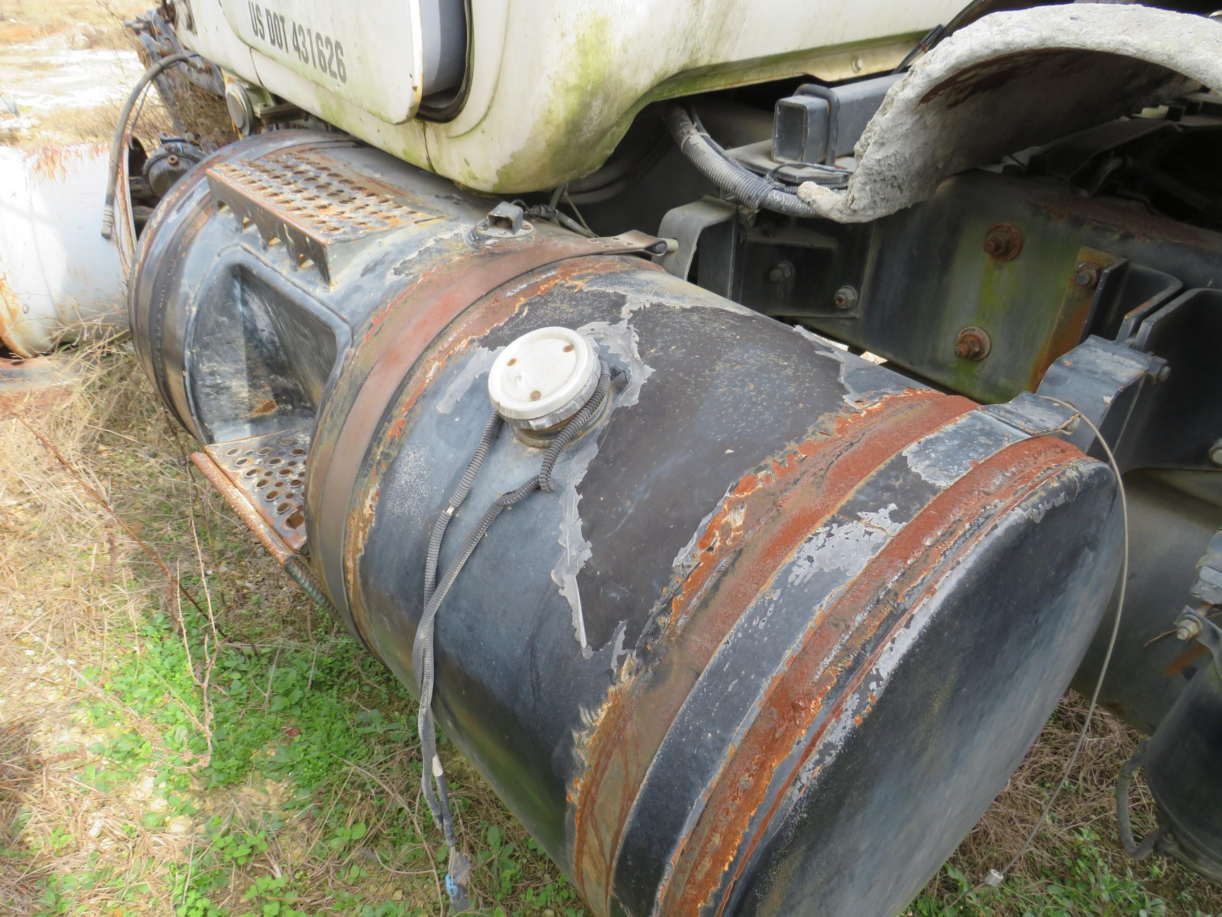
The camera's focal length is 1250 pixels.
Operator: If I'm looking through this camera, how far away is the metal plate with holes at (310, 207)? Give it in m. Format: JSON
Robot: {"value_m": 1.67}
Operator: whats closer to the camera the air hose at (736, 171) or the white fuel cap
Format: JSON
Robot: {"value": "white fuel cap"}
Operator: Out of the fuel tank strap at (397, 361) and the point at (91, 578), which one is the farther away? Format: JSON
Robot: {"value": "point at (91, 578)"}
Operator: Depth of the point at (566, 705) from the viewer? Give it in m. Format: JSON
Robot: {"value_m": 1.15}
